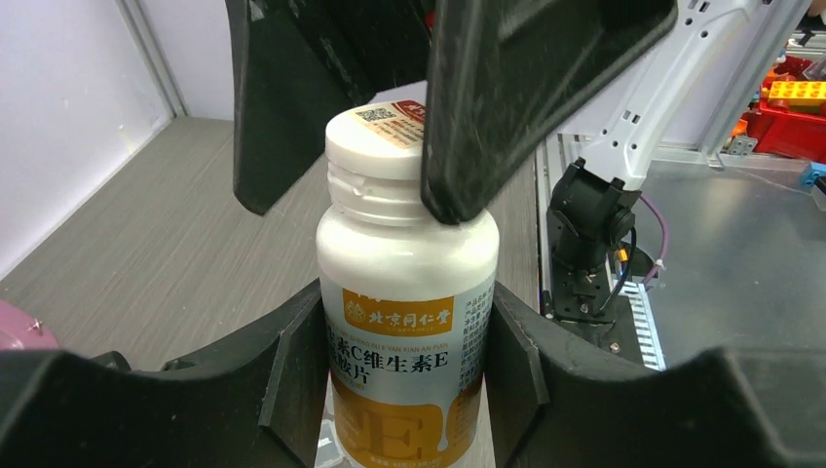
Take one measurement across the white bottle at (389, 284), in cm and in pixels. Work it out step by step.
Actual size: about 4.5 cm
Edges: (320, 284), (494, 284)
Size in pixels = 494 - 320 = 174 px
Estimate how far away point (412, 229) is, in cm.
9.4
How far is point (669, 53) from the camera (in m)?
0.395
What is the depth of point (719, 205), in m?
0.644
